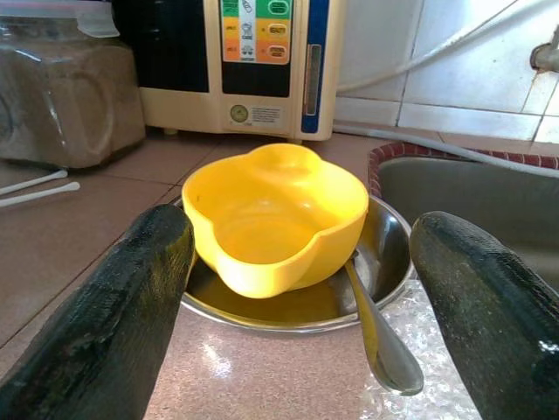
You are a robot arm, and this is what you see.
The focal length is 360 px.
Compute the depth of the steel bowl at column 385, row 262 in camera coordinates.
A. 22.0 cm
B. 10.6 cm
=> A
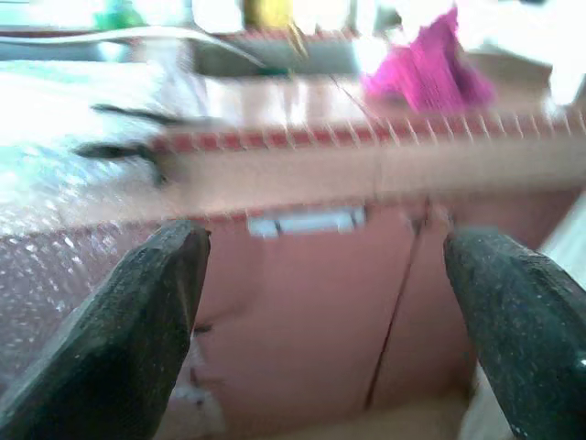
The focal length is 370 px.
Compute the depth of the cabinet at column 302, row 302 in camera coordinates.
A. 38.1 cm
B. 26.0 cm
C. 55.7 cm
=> C
